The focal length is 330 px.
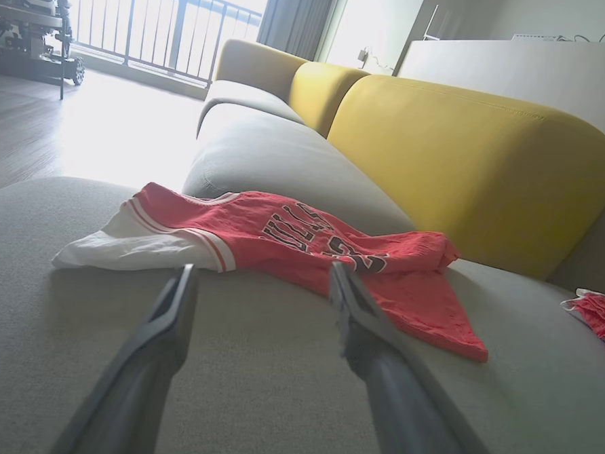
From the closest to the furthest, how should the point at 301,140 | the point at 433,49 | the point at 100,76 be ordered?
the point at 301,140
the point at 433,49
the point at 100,76

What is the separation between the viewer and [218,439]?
19.7 centimetres

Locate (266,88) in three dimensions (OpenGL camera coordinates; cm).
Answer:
(-27.7, 105.4, -249.4)

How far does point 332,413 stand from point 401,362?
196mm

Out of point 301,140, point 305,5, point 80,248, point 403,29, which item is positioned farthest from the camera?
point 305,5

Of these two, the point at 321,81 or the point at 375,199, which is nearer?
the point at 375,199

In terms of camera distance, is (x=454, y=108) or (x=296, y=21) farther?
(x=296, y=21)

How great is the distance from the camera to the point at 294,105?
2.22 meters

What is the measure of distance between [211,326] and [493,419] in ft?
0.81

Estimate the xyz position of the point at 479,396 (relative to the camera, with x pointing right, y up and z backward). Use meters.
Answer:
(0.154, -0.149, -0.309)

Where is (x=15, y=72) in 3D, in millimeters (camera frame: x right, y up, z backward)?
(-1877, 1021, -1892)

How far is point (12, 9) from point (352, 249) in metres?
2.14

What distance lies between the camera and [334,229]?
1.486 ft

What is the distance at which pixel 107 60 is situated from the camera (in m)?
2.81

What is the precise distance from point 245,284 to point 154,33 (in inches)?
137.53

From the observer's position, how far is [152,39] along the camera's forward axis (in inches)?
116.37

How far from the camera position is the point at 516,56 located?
1.14 m

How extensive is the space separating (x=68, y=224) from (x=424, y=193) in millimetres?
811

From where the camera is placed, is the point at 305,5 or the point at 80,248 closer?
the point at 80,248

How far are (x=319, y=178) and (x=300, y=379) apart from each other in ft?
2.03

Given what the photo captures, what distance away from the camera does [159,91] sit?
110.51 inches

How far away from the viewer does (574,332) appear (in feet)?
1.62

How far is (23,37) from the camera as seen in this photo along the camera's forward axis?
6.290 feet
